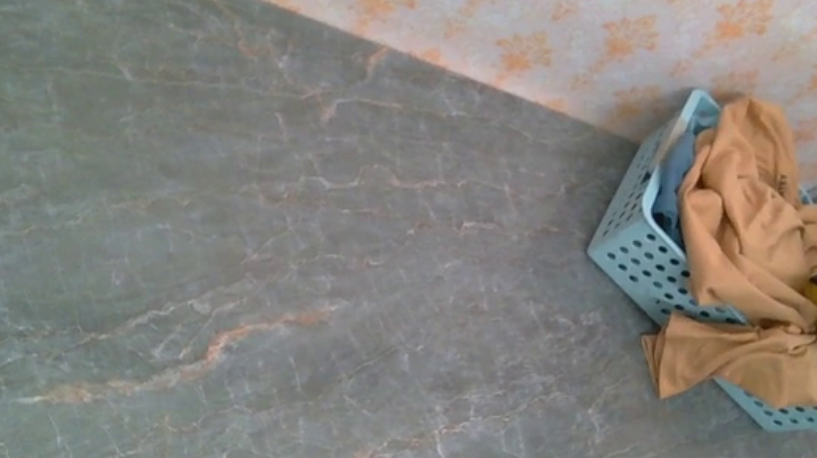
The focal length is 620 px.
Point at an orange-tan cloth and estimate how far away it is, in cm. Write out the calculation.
Location: (756, 241)
Edges: (696, 150), (773, 404)
Size in pixels = √((773 - 696)² + (404 - 150)²) = 265 px
Actual size ≈ 22.5 cm
Distance = focal length · actual size / size in pixels = 620 · 22.5 / 265 = 52.6 cm
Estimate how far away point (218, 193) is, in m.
0.40
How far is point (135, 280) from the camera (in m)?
0.36
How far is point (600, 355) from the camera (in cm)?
52.7
